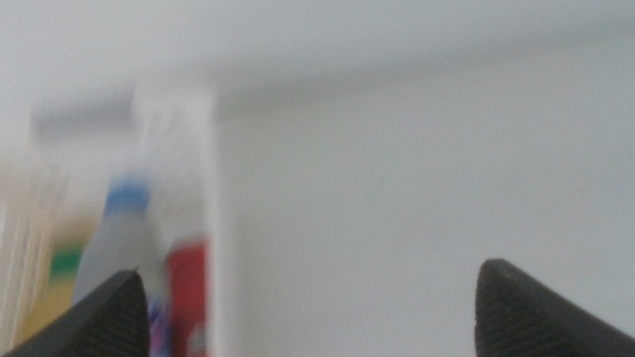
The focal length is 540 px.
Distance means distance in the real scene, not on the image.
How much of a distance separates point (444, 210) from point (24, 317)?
34.7 centimetres

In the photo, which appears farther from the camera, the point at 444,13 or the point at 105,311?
the point at 444,13

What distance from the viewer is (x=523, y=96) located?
511 mm

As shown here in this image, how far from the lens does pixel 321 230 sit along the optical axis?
46.8 centimetres

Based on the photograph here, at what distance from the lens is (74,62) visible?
0.47 metres

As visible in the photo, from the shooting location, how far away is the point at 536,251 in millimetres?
436

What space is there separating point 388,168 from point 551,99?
164 millimetres

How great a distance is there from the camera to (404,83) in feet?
1.76

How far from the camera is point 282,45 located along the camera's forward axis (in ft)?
1.62

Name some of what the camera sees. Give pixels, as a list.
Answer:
- can (188, 311)
- yellow bottle (60, 286)

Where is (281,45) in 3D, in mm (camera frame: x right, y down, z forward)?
(-33, -123, 494)

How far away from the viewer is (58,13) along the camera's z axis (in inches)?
16.47

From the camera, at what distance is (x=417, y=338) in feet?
1.36

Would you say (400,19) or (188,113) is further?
(400,19)

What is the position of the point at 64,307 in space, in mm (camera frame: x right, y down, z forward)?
(-199, 102, 423)

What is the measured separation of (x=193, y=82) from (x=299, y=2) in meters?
0.14

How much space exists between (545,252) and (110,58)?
0.40m

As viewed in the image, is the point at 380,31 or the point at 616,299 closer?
the point at 616,299
